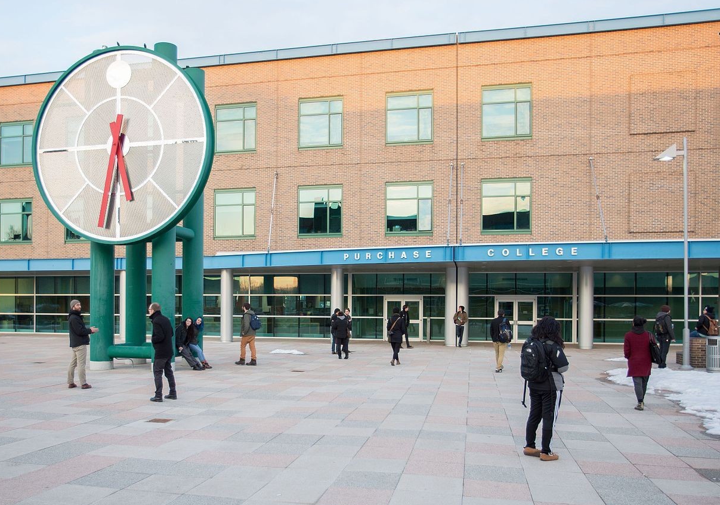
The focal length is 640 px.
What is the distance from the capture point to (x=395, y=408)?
11580 mm

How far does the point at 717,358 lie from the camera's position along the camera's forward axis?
56.1ft

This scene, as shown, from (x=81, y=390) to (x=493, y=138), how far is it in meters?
19.3

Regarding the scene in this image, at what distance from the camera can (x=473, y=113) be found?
27.0 metres

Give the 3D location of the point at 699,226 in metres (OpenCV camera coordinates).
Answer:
(13.13, -0.99, 24.58)

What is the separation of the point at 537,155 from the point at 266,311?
14661 millimetres

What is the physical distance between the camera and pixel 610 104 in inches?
1006

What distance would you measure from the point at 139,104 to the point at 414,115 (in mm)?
13586

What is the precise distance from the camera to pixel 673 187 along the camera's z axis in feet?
81.5

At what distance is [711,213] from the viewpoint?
24.5m

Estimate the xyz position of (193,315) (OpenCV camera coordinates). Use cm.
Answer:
(-477, 181, 1838)

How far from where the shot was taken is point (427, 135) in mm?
27595

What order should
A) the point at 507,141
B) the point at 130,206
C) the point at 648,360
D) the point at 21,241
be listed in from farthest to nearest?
1. the point at 21,241
2. the point at 507,141
3. the point at 130,206
4. the point at 648,360

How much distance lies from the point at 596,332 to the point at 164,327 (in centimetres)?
2181

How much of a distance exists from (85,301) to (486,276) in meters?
21.7

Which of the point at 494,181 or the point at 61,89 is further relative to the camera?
the point at 494,181

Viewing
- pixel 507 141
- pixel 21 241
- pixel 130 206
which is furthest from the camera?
pixel 21 241

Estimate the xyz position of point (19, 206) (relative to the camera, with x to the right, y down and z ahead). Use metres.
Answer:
(-17.91, -2.42, 33.79)

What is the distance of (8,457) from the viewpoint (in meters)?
7.82

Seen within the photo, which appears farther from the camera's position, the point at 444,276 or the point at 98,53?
the point at 444,276

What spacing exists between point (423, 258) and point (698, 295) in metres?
12.1

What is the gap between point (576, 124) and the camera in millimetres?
25875

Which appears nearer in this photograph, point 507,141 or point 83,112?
point 83,112
